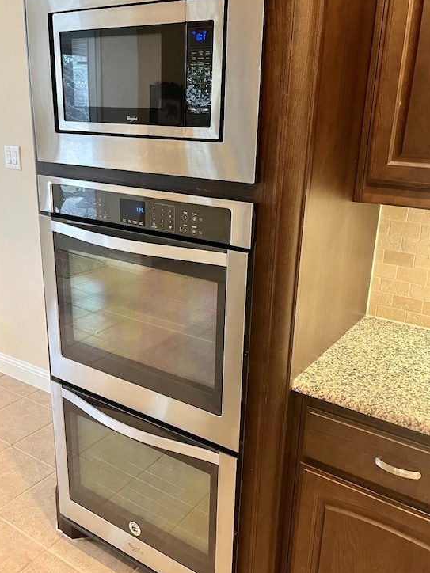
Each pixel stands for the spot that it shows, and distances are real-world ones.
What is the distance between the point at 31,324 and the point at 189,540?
1641 mm

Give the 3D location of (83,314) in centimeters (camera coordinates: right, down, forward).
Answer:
(-39, 8, 154)

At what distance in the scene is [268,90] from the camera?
40.4 inches

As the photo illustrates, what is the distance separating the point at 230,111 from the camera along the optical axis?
1.06 meters

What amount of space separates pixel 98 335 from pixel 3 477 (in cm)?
109

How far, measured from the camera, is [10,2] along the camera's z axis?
2.25m

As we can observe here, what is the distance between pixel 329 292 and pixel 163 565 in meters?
0.97

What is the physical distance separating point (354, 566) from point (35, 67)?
1516mm

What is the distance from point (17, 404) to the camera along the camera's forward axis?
2734mm

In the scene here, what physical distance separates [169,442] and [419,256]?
3.06 feet

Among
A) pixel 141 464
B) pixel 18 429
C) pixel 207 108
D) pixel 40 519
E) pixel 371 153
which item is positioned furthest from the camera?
pixel 18 429

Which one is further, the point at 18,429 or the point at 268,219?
the point at 18,429

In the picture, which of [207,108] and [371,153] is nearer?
[207,108]

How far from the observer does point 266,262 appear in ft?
3.73

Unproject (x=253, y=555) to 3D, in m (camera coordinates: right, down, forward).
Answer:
(0.10, 0.71, 1.38)

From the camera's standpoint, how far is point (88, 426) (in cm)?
166

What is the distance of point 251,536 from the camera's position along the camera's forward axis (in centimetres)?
136

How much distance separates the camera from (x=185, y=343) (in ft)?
4.31

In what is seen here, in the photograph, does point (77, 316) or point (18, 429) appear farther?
point (18, 429)

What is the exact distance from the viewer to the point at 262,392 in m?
1.23

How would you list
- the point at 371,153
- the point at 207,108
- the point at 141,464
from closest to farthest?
1. the point at 207,108
2. the point at 371,153
3. the point at 141,464

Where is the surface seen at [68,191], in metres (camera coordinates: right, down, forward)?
(-0.40, -0.26, 1.42)

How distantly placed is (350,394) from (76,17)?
1107mm
